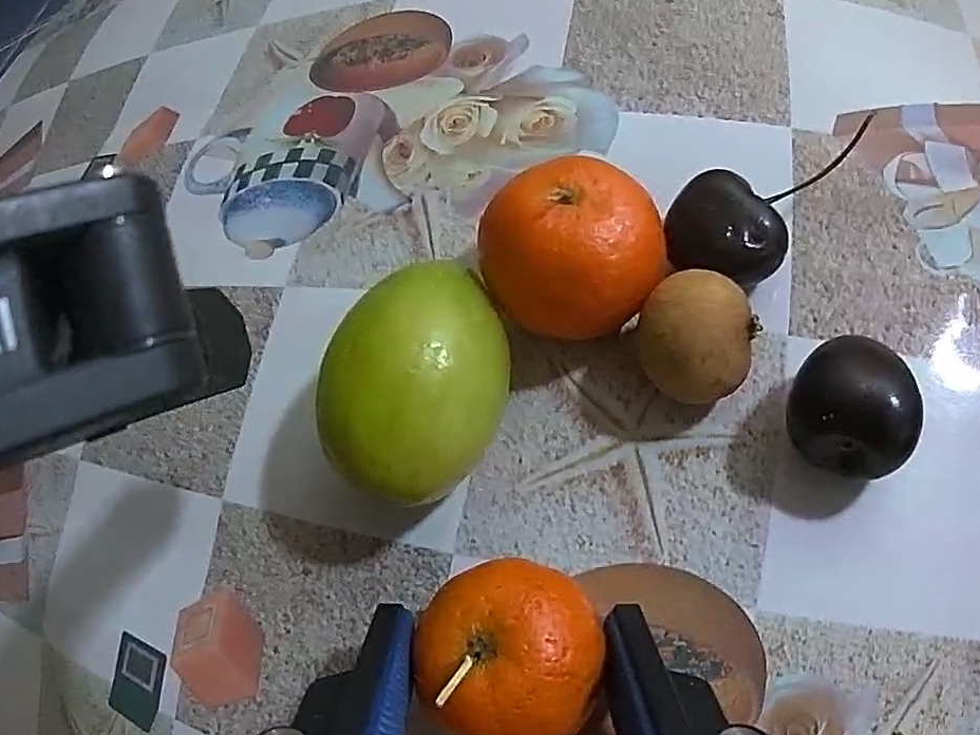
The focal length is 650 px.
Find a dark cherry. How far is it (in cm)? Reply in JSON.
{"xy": [724, 226], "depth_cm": 12.5}
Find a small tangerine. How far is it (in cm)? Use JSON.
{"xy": [507, 658], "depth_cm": 10.6}
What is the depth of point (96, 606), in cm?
16.6
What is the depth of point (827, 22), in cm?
14.8
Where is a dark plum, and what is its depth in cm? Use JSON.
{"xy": [853, 407], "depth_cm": 10.9}
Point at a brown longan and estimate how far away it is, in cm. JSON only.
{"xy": [693, 335], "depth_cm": 11.8}
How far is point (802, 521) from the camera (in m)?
0.127
